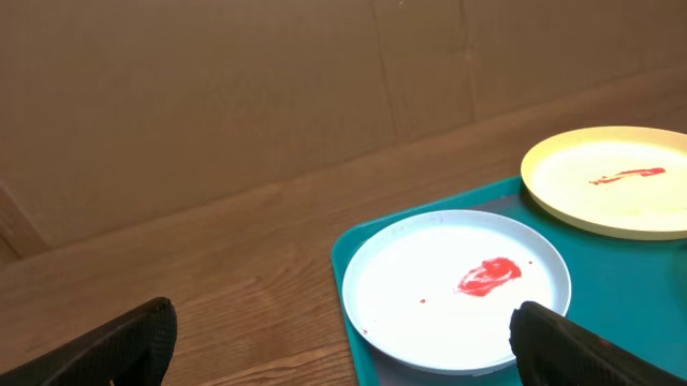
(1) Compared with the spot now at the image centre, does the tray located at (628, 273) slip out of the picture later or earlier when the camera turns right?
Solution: Later
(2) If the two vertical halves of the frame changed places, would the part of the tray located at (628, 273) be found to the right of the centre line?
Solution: No
